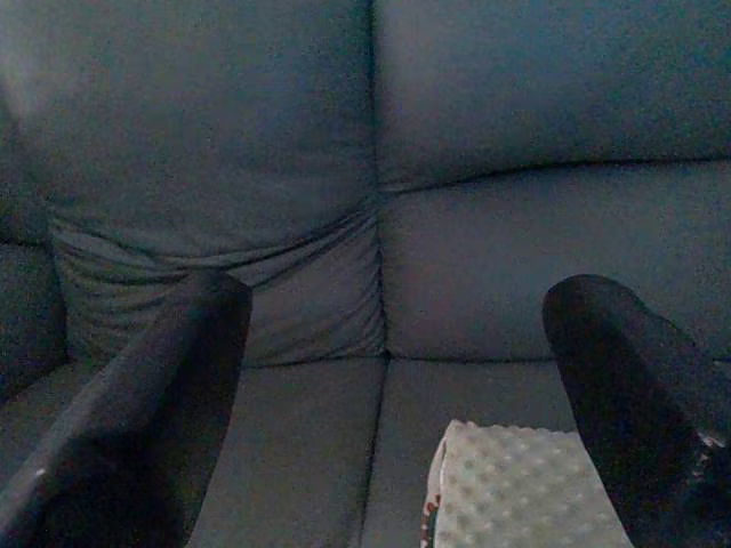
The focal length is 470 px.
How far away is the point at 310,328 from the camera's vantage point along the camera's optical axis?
2.079 feet

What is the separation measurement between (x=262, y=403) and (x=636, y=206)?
0.52m

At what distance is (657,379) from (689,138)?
60.8 centimetres

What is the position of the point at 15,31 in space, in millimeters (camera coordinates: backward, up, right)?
(-534, 283, -413)

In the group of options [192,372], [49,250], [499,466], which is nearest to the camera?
[192,372]

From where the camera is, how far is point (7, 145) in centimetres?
60.2

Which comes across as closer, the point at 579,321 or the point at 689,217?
the point at 579,321

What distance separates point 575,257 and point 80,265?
0.66 m

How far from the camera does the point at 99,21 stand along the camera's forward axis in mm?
515

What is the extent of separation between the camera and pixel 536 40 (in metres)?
0.51

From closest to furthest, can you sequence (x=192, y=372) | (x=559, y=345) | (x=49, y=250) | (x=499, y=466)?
(x=192, y=372)
(x=559, y=345)
(x=499, y=466)
(x=49, y=250)

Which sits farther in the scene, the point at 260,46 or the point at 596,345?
the point at 260,46

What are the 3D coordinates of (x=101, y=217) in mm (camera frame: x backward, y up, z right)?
(-601, 75, -353)

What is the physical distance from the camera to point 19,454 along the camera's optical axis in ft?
1.75

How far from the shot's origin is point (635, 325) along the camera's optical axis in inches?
3.00

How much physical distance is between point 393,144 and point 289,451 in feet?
1.28

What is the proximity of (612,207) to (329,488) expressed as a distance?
465mm

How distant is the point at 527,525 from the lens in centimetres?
35.6

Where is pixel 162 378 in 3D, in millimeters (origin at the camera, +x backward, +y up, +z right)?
(-64, -14, -29)

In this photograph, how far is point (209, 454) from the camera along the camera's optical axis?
75mm

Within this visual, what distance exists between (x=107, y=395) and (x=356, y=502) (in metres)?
0.44

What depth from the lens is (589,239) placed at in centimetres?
57.2
